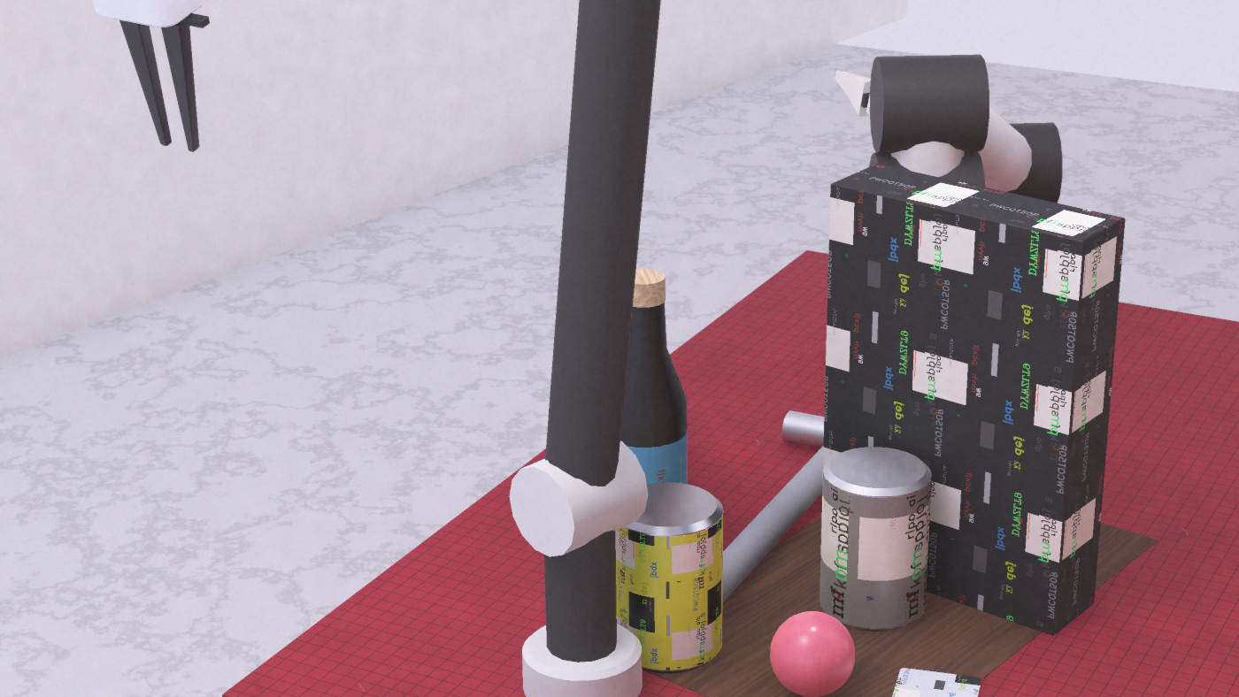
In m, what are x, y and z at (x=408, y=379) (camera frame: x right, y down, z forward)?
(-0.399, 0.058, 4.156)

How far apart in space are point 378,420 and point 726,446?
88.17 inches

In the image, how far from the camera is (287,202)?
15.709 ft

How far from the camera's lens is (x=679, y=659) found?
1.464 metres

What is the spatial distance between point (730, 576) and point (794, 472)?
0.220 metres

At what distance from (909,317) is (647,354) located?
0.182 m

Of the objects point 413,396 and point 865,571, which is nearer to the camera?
point 865,571

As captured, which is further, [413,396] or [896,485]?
[413,396]

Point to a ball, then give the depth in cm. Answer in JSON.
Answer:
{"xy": [812, 654], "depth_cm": 141.2}

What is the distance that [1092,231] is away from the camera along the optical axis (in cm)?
141.8

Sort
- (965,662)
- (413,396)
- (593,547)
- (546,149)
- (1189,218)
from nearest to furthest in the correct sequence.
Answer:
1. (593,547)
2. (965,662)
3. (413,396)
4. (1189,218)
5. (546,149)

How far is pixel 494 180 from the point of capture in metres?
5.260

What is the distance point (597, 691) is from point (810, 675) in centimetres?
13.7

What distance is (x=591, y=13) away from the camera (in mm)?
1233

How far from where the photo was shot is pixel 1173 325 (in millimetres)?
2036

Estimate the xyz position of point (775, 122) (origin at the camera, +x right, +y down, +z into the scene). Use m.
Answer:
(0.403, -0.584, 5.683)

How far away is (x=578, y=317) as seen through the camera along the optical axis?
1.318 meters

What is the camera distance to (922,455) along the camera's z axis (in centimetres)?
153.6
